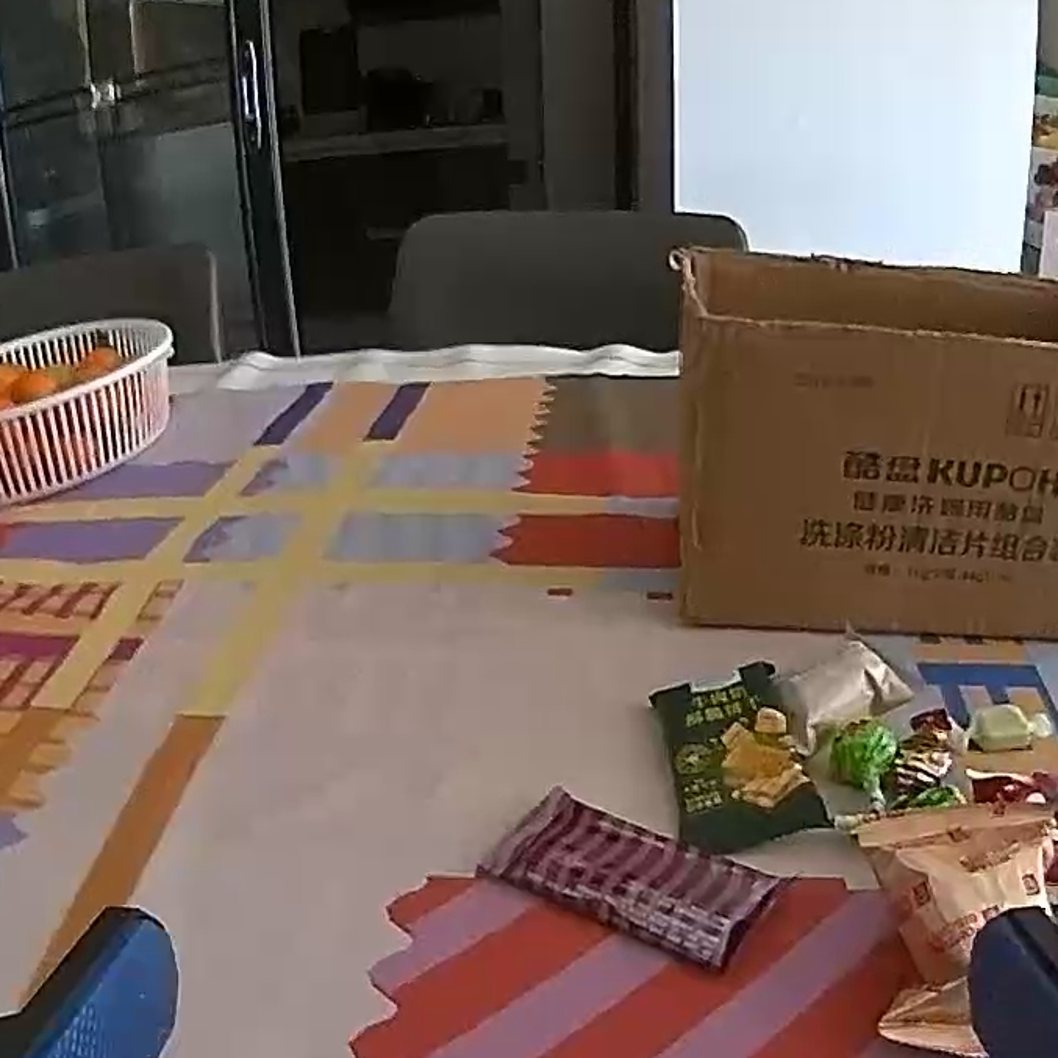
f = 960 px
Is the arm less likely to bump nearby things while moving the green cracker packet near x=743, y=782 than while moving the cardboard box near x=899, y=450? Answer: yes
If the cardboard box near x=899, y=450 were pushed directly toward the centre of the photo, which way would it move in the image, left or right? Answer: left
If told to leave out the wider object, which of the cardboard box near x=899, y=450 or the green cracker packet near x=743, y=782 would you keep? Answer: the green cracker packet
